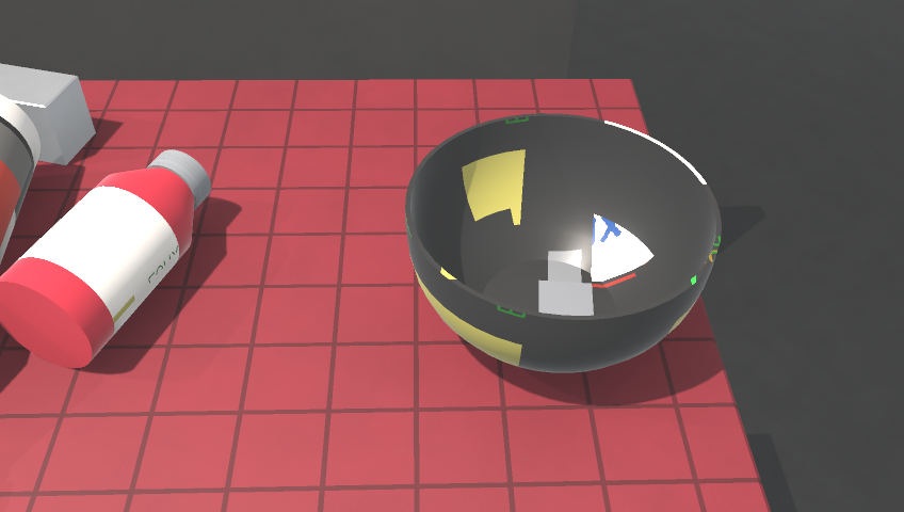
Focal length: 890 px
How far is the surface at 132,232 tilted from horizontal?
approximately 43°
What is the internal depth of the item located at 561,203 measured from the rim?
approximately 6.2 cm
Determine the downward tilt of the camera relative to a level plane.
approximately 44°
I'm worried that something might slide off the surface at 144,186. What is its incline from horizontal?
approximately 20°
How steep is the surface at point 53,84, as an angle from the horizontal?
approximately 0°
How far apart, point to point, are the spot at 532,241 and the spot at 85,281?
approximately 20.2 cm
